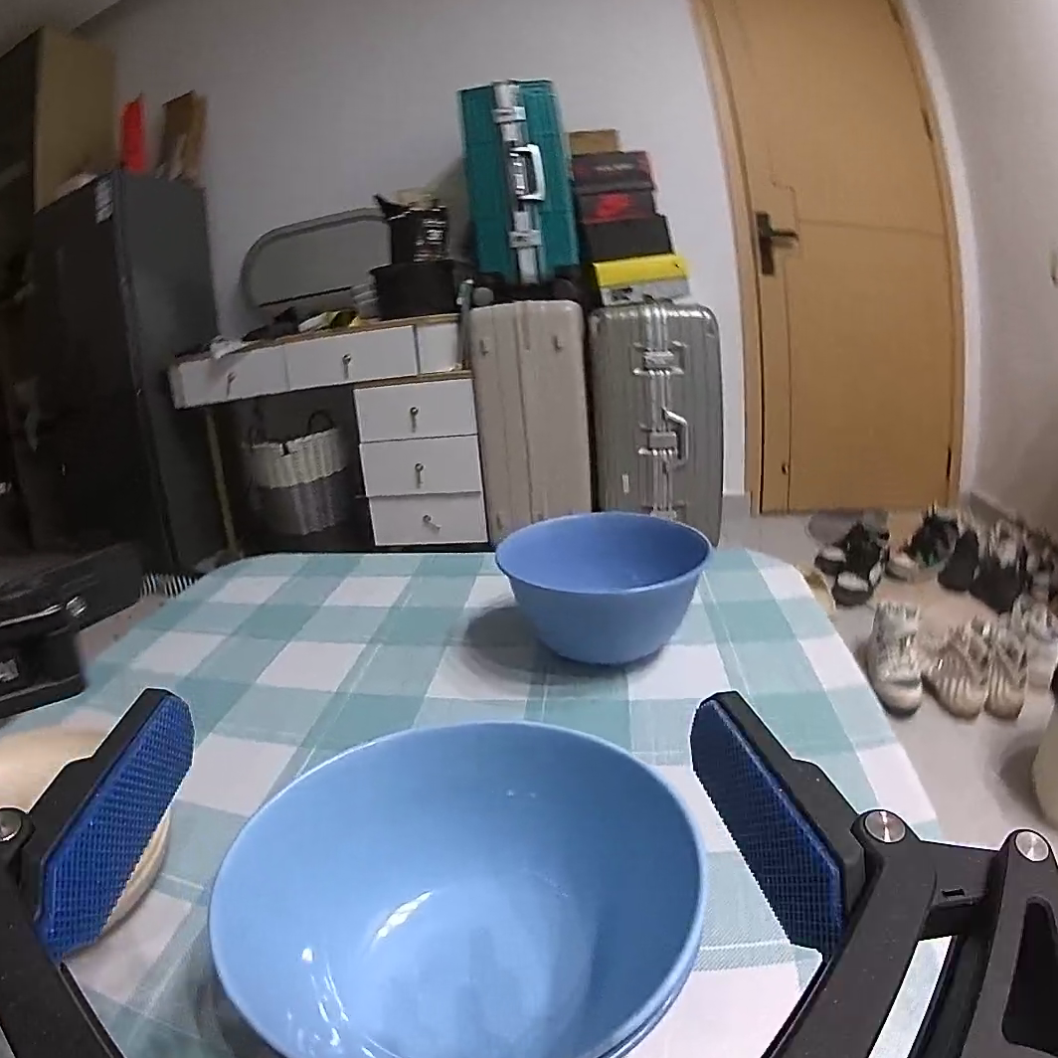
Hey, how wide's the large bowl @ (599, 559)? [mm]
129 mm
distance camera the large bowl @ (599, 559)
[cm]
52.5 cm
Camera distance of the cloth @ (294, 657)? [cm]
51.7 cm
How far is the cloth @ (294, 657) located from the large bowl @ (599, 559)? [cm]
28.1 cm
